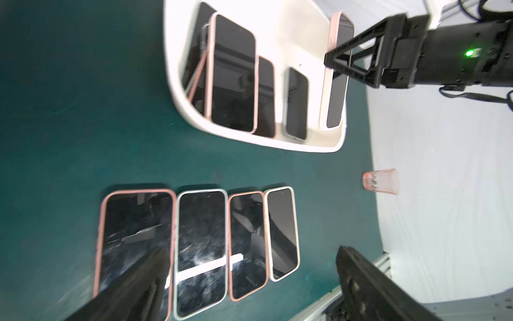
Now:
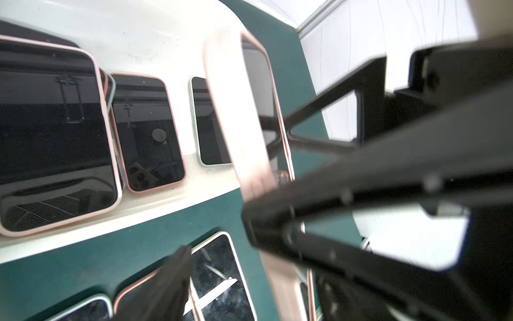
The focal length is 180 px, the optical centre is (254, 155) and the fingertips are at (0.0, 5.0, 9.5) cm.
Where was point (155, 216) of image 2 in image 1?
[265, 144]
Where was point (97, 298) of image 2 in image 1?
[220, 190]
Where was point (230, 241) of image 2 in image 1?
[292, 194]
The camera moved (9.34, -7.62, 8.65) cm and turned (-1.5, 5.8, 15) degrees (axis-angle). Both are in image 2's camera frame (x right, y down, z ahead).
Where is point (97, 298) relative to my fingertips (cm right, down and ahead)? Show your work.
Match in image 1: (220, 190)
Lens distortion: small
Corrected for the turn = (220, 190) rotated by (1.5, -5.8, -15) degrees = (211, 196)
Disparity in x = 211 - 97 = 114 px
Pixels from centre = 211 - 254 = -43 px
Depth = (focal length * move right - pixels from centre * move ahead) / disparity = (180 * 9.34 - (-43) * 8.65) / 114 = (1681.2 - (-371.95)) / 114 = 2053.15 / 114 = 18.0 cm
Right of the camera ≈ -15.7 cm
Down from the camera ≈ 13.4 cm
Offset = (right, down, depth) - fingertips = (-15.7, 13.4, 18.0) - (0.0, 5.0, 9.5) = (-15.7, 8.4, 8.5) cm
Between the fingers? no
